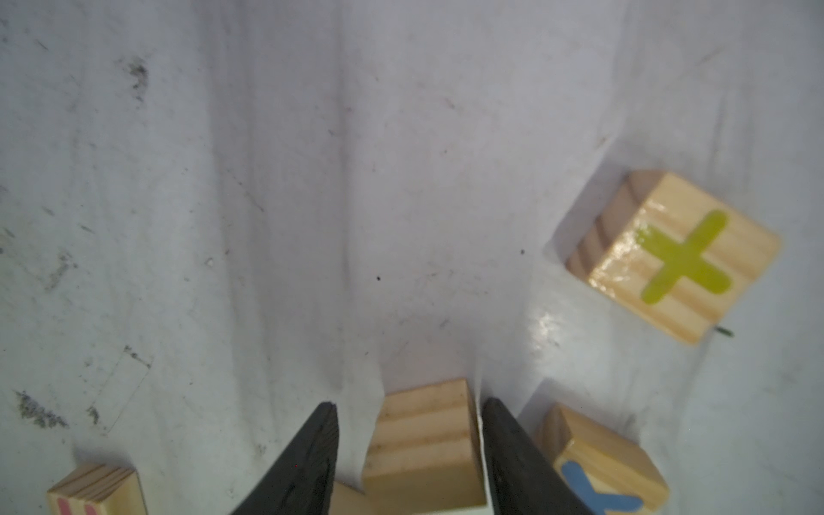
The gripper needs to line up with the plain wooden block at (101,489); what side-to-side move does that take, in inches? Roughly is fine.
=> 5 in left
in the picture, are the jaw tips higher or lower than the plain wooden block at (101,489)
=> higher
